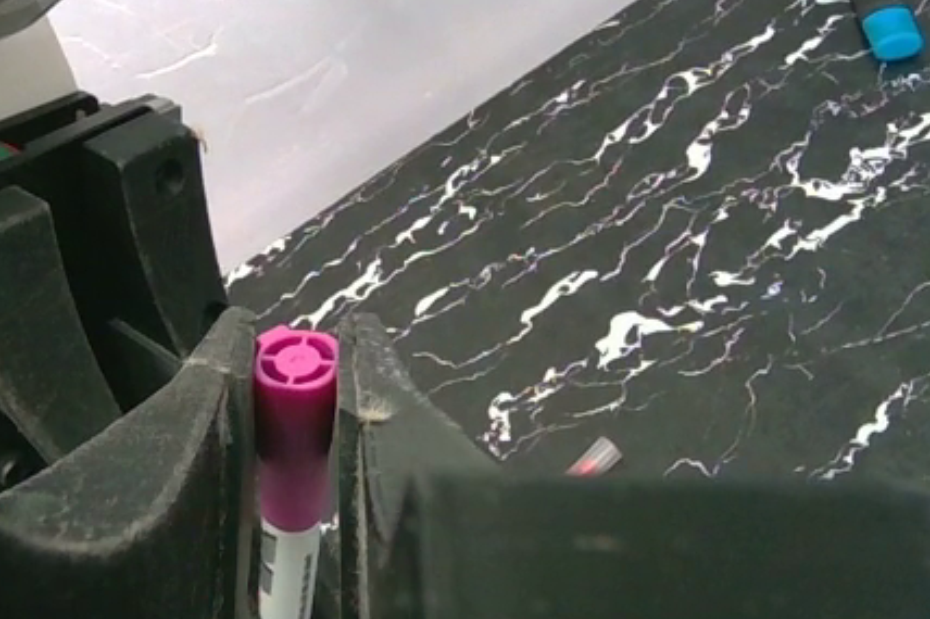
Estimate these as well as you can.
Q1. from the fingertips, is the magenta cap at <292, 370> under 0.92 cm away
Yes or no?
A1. No.

